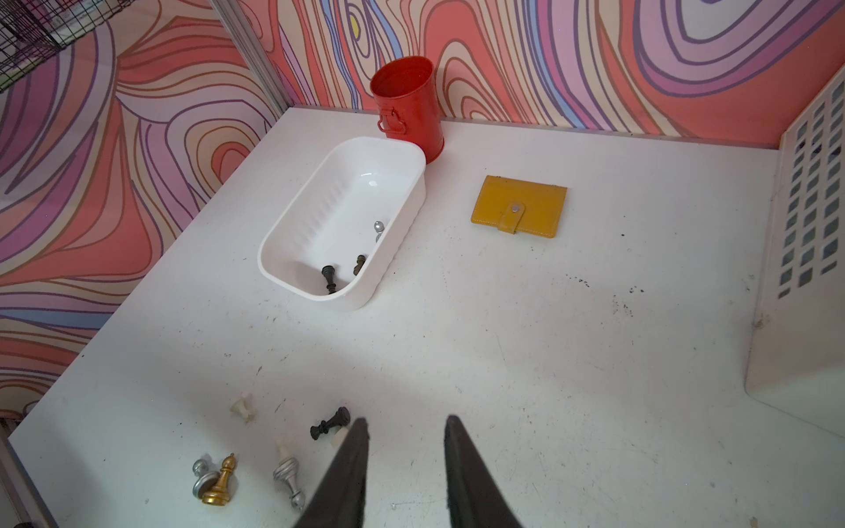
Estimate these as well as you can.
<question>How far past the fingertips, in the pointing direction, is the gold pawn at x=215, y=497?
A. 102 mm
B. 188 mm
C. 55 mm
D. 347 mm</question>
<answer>A</answer>
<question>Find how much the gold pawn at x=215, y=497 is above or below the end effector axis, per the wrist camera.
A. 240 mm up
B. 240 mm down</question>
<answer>B</answer>
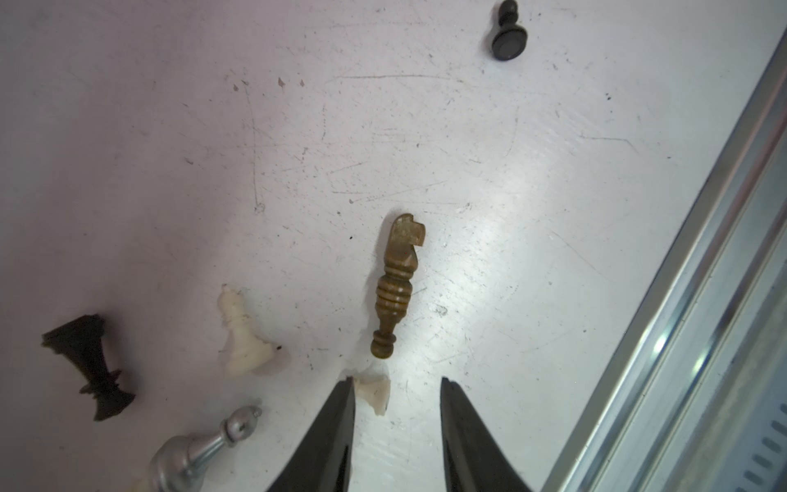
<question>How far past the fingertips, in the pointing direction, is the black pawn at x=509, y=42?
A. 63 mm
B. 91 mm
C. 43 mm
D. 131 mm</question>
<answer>B</answer>
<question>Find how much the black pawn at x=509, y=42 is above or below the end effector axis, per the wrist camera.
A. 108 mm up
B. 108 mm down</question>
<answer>A</answer>
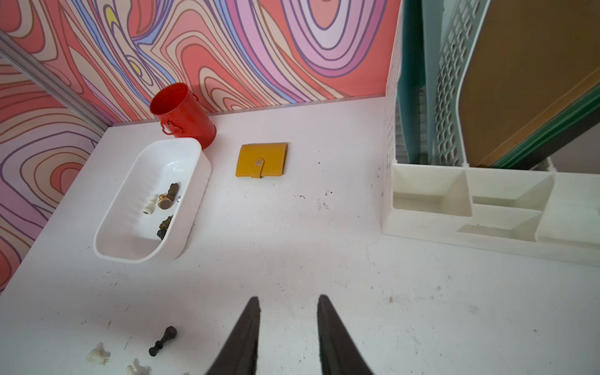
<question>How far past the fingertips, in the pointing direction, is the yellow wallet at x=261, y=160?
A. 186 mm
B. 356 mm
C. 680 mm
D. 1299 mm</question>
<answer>B</answer>
